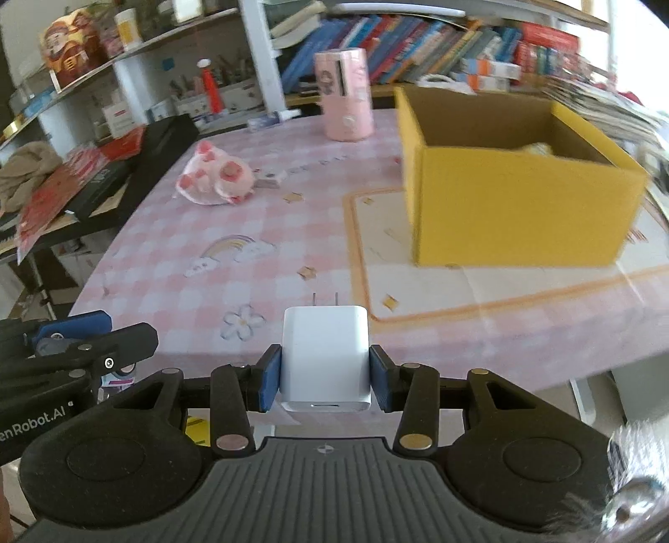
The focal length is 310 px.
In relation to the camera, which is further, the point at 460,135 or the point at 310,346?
the point at 460,135

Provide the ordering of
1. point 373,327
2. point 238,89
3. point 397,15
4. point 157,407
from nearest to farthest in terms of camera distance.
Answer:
point 157,407 → point 373,327 → point 397,15 → point 238,89

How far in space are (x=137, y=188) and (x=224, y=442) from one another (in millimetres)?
587

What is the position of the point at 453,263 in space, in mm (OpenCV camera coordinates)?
(119, -13, 268)

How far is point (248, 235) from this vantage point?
0.350 metres

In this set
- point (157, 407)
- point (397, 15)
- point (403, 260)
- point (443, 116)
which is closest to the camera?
point (157, 407)

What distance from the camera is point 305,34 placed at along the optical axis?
0.536m

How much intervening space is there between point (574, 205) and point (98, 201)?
28.50 inches

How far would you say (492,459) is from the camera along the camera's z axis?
0.047 m

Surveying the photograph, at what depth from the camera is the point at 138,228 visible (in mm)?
419

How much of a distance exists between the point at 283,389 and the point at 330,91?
474mm

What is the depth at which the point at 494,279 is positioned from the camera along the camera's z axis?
0.252m

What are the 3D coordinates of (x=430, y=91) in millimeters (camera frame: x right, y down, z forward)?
(136, -235, 327)

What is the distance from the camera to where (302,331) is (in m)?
0.130

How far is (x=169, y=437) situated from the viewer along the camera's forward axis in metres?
0.053

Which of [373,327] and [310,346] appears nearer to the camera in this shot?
[310,346]

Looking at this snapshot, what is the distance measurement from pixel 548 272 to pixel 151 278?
425 mm

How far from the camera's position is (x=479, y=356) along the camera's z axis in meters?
0.230

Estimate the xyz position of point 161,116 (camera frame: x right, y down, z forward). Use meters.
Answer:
(-0.479, -0.478, 0.750)

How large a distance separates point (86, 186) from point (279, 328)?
56.5 centimetres

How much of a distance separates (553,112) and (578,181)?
8.97 inches

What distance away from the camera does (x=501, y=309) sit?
0.230 m
